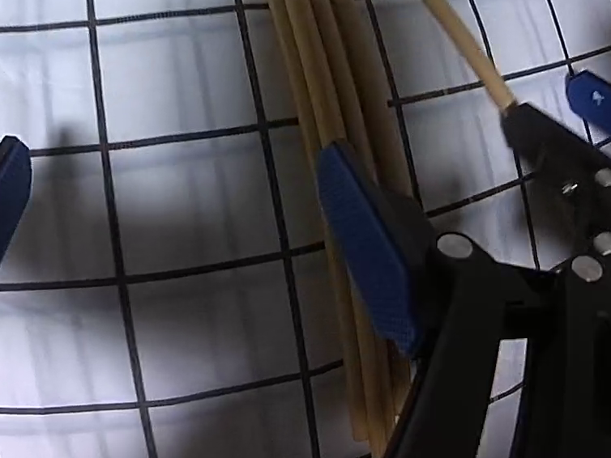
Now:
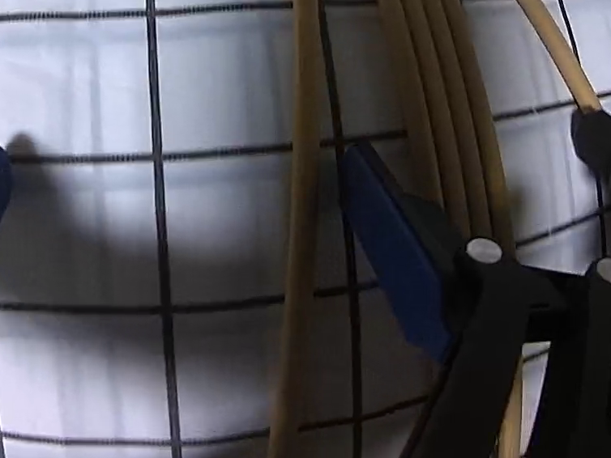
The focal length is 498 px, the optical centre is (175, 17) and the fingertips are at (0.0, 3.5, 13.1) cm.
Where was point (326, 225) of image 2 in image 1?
[257, 200]
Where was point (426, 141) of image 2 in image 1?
[335, 124]
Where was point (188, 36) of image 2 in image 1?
[126, 42]
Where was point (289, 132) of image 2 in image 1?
[218, 121]
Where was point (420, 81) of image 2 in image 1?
[330, 73]
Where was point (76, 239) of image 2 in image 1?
[38, 223]
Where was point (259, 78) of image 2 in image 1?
[189, 76]
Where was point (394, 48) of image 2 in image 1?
[306, 43]
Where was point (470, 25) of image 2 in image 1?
[379, 20]
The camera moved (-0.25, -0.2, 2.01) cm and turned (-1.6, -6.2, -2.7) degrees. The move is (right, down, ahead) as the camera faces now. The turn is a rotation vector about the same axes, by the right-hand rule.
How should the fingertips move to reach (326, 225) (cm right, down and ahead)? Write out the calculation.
Same point in image 1: (257, 200)
Lens distortion: too large to triangulate
Depth ≈ 11.2 cm
Right of the camera ≈ 3.7 cm
Down from the camera ≈ 5.2 cm
Offset = (right, down, depth) - fingertips = (3.7, 5.2, 11.2) - (0.0, 3.5, 13.1) = (3.7, 1.7, -1.9) cm
Is that point where the fingertips would close? maybe
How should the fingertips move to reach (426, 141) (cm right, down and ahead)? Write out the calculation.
Same point in image 1: (335, 124)
Lens distortion: too large to triangulate
Depth ≈ 11.8 cm
Right of the camera ≈ 6.7 cm
Down from the camera ≈ 3.3 cm
Offset = (right, down, depth) - fingertips = (6.7, 3.3, 11.8) - (0.0, 3.5, 13.1) = (6.7, -0.2, -1.3) cm
Is that point where the fingertips would close? no
